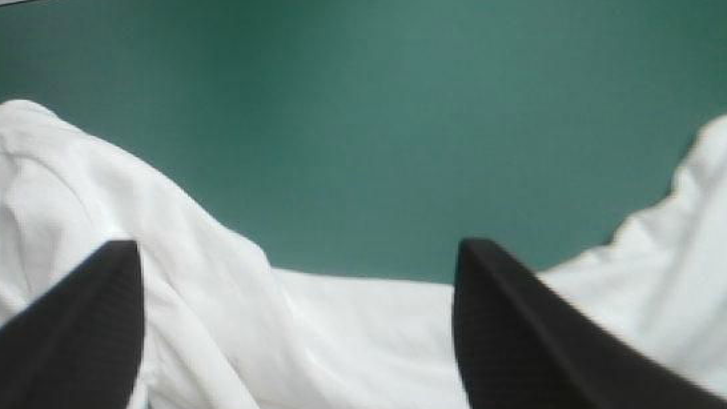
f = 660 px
Tell me the sideways distance I'd have to cover to line up with the cloth @ (272, 365). Tell me briefly.
=> The TCP must translate sideways to align with the cloth @ (272, 365), by 1.4 cm left.
Which direction, up or down in its own view, must the hand go to point right at the cloth @ (272, 365)? Tell me briefly.
=> In the camera picture, the vertical way to aim at the cloth @ (272, 365) is down.
How deep is the cloth @ (272, 365) relative to the fingertips, in the gripper's pointing direction? Tell me briefly.
=> The cloth @ (272, 365) lies ahead of the gripper tips, along the gripper axis, by 17.9 cm.
